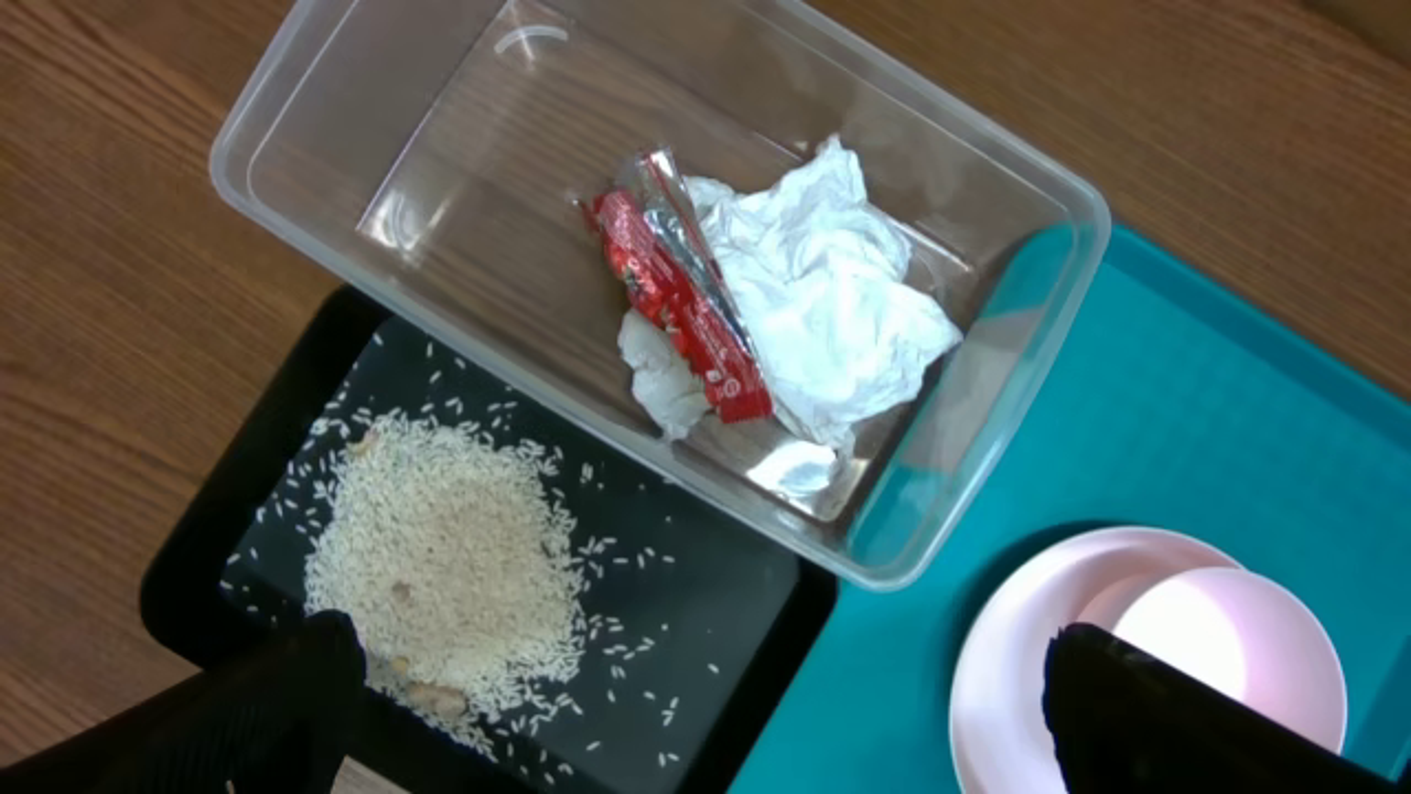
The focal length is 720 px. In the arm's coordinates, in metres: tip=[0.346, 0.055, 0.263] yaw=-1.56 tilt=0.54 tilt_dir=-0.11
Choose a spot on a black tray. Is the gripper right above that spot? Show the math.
Black tray: at (706, 629)
Going straight down, the gripper lands at: (666, 507)
Error right in the picture ≈ 0.021 m
Error up in the picture ≈ -0.061 m
Picture right, in the arm's axes = (cos(yaw), sin(yaw)) = (cos(-1.56), sin(-1.56)) = (0.011, -1.000)
Picture up, in the arm's axes = (-sin(yaw), cos(yaw)) = (1.000, 0.011)
Move = error right × picture right + error up × picture up = 0.021 × (0.011, -1.000) + (-0.061) × (1.000, 0.011) = (-0.061, -0.022) m
New position = tip + move = (0.346, 0.055) + (-0.061, -0.022) = (0.285, 0.033) m
Distance to move = √((-0.061)² + (-0.022)²) = 0.065 m
Lined up (within 0.02 m)? 0.065 ≥ 0.02, so no
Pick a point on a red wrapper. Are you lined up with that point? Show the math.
Red wrapper: at (686, 298)
Going straight down, the gripper lands at: (666, 507)
Error right in the picture ≈ 0.007 m
Error up in the picture ≈ 0.096 m
Picture right, in the arm's axes = (cos(yaw), sin(yaw)) = (cos(-1.56), sin(-1.56)) = (0.011, -1.000)
Picture up, in the arm's axes = (-sin(yaw), cos(yaw)) = (1.000, 0.011)
Move = error right × picture right + error up × picture up = 0.007 × (0.011, -1.000) + 0.096 × (1.000, 0.011) = (0.096, -0.006) m
New position = tip + move = (0.346, 0.055) + (0.096, -0.006) = (0.442, 0.049) m
Distance to move = √(0.096² + (-0.006)²) = 0.096 m
Lined up (within 0.02 m)? 0.096 ≥ 0.02, so no
